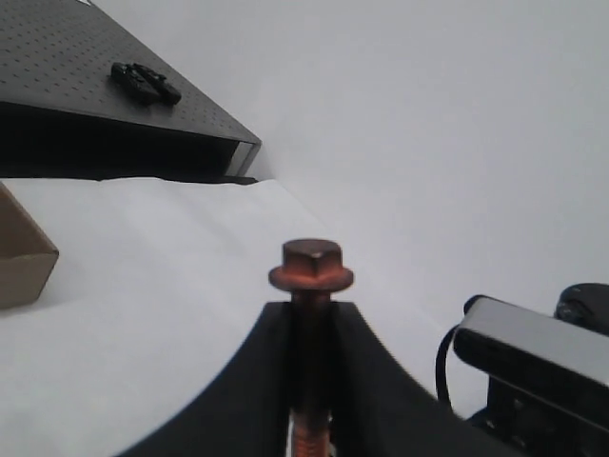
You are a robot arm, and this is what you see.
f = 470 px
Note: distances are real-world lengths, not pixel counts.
Compute the norm of the vector from point (263,128) to point (113,375). About 62.5 centimeters, straight-line.
Compute the norm of the vector from point (59,202) to point (61,387). About 22.8 centimeters, straight-line.
Compute the norm of the vector from point (594,400) to point (584,222). About 55.5 centimeters, straight-line.
Taking 100 centimeters as the threshold, is point (403,150) beyond it from the camera? no
Which one's further back, point (61,387) or point (59,202)? Point (59,202) is deeper.
depth check: point (263,128) vs point (113,375), which is farther point (263,128)
Distance of point (594,400) from the lens? It's about 15.2 centimeters away.
Range to point (584,222)? Roughly 63.0 centimeters from the viewpoint.
